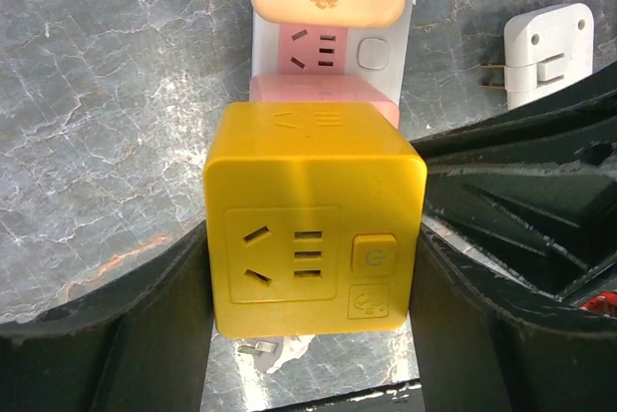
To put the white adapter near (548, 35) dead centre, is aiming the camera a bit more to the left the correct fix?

no

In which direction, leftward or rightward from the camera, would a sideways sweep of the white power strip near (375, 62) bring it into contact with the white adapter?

rightward

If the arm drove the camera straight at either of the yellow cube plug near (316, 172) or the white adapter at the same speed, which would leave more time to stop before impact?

the white adapter

